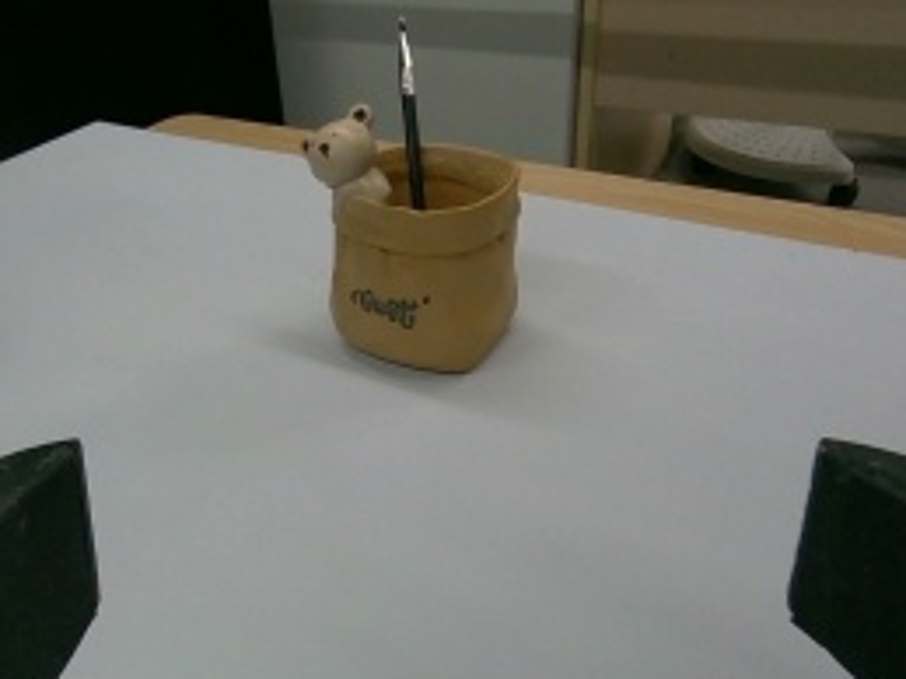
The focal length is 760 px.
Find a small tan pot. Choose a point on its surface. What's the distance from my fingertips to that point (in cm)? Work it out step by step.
Where the fingertips would meet: at (432, 464), depth ~ 11.2 cm
Small tan pot: at (421, 299), depth ~ 30.8 cm
Forward = object depth - fingertip depth = 30.8 - 11.2 = 19.6 cm
Right of the fingertips ~ 1.1 cm
Down from the fingertips ~ -5.5 cm
Straight-line distance = sqrt(forward**2 + right**2 + down**2) = sqrt(19.6**2 + 1.1**2 + (-5.5)**2) = 20.4 cm
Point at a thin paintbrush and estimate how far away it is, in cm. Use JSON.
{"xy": [407, 64], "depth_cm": 34.1}
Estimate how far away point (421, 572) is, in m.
0.25
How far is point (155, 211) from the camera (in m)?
0.51
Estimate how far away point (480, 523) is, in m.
0.26
